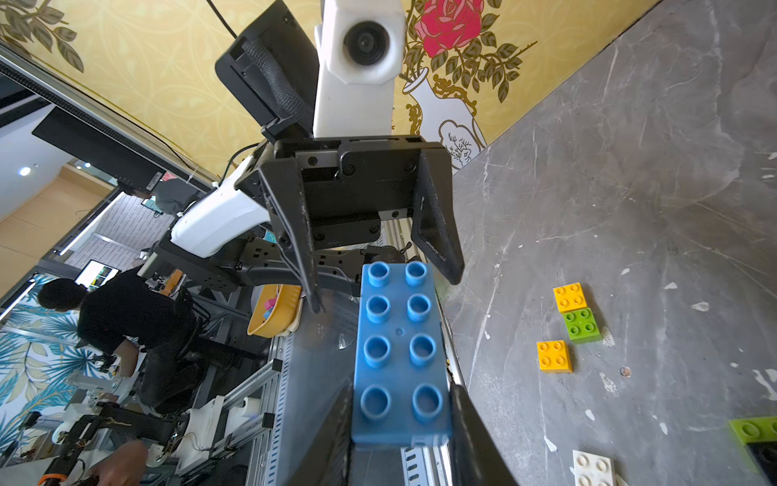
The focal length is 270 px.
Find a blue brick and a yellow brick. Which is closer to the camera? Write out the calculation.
Blue brick: pixel (400, 344), depth ~ 9.6 cm
Yellow brick: pixel (570, 297), depth ~ 35.2 cm
Compare the depths: 9.6 < 35.2
Closer to the camera: blue brick
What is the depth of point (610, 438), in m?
0.28
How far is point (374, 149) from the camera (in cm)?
15.8
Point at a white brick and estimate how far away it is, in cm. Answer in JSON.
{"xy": [593, 467], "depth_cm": 26.8}
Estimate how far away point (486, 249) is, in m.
0.50
